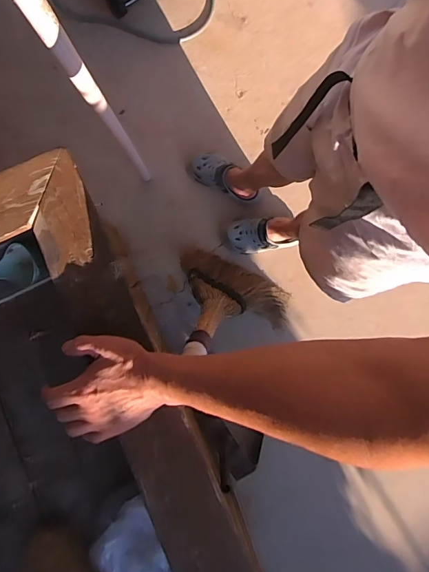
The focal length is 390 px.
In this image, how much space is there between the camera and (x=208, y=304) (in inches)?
36.13

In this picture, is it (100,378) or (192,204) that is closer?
(100,378)

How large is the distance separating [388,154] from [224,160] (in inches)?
35.38

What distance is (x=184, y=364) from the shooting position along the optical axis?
0.419 metres

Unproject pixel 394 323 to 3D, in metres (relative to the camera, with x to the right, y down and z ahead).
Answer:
(0.483, 0.074, 1.181)

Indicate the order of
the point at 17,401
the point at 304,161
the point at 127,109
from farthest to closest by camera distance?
the point at 127,109 → the point at 304,161 → the point at 17,401

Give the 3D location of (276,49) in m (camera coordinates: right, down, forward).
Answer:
(0.216, -0.819, 1.204)

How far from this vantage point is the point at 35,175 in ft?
1.474

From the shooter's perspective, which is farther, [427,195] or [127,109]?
[127,109]

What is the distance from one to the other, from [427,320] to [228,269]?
0.537 meters

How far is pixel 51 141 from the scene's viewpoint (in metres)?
1.221

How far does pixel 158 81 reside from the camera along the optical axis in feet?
3.839

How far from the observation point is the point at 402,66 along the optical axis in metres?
0.299

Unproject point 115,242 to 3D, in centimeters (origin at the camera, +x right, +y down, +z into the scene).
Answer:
(-27.3, -13.0, 103.1)

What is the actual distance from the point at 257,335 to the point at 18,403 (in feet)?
2.332

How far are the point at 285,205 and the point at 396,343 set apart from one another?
39.59 inches

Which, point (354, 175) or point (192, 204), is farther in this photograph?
point (192, 204)

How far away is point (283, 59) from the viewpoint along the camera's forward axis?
120.9 centimetres

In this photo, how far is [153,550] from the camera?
63.2 cm

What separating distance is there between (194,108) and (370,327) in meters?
0.840

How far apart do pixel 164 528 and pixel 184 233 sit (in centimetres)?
84.7

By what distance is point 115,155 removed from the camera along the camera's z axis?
1.272 m

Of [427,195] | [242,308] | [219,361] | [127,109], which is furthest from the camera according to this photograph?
[127,109]
